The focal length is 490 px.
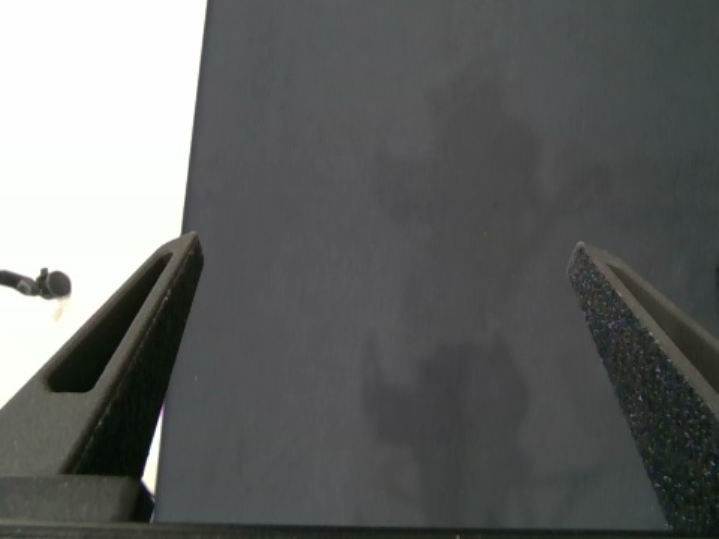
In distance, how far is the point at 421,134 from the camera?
432 mm

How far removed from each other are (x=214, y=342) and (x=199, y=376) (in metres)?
0.035

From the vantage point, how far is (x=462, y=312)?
0.405m

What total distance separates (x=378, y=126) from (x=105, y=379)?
397 mm

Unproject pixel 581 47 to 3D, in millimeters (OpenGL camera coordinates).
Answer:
(187, 188, -413)

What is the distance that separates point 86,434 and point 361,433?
361 mm

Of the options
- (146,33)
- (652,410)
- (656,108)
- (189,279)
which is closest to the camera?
(652,410)

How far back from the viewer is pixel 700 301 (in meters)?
0.368

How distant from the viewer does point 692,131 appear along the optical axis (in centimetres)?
38.6

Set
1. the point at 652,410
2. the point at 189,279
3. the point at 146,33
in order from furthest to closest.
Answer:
the point at 146,33
the point at 189,279
the point at 652,410

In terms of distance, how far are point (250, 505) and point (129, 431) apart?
15.22 inches

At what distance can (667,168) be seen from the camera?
38.6cm

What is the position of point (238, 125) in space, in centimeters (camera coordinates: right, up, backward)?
(-11.8, 14.1, -47.1)

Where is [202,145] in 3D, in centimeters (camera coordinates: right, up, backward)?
(-15.5, 12.2, -47.6)

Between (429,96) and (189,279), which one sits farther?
(429,96)

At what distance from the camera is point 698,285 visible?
0.370 metres

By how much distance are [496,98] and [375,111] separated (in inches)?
4.19

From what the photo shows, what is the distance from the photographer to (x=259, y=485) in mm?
419

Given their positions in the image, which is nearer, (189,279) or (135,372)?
(135,372)

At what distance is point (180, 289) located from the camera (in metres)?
0.107

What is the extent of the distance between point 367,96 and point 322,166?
0.077 m

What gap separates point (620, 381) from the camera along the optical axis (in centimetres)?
10.5
